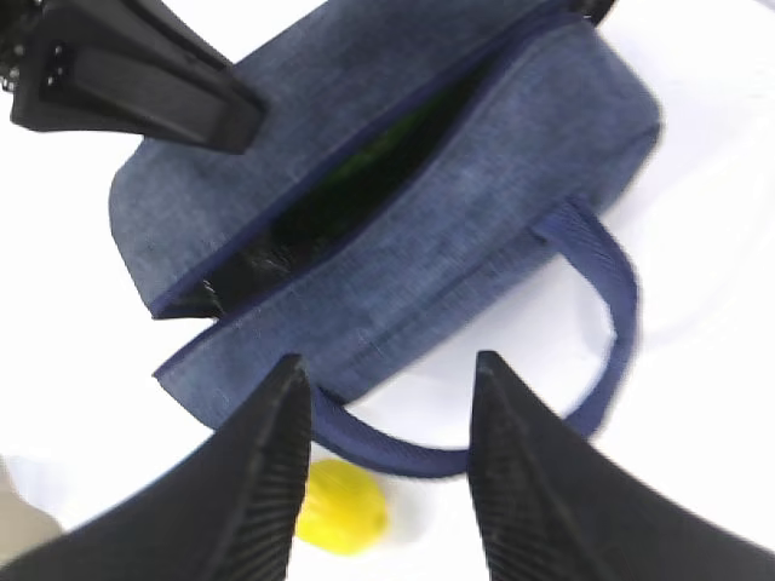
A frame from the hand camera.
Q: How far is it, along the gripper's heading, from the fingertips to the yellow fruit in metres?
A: 0.127
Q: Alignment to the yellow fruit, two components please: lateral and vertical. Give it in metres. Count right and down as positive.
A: -0.020, +0.172
